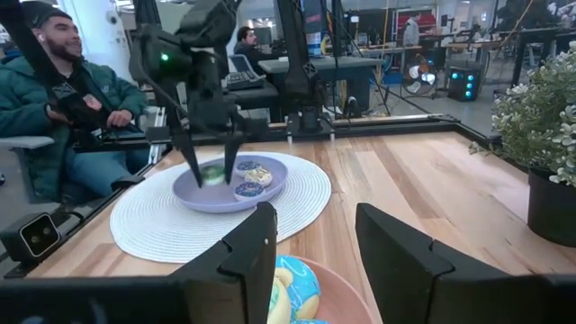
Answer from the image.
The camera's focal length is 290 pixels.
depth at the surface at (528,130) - 11.9 in
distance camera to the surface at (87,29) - 120.3 in
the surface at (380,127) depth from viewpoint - 29.4 in
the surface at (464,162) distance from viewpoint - 21.9 in
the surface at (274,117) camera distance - 44.3 in
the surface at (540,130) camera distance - 11.5 in
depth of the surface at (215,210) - 16.7 in
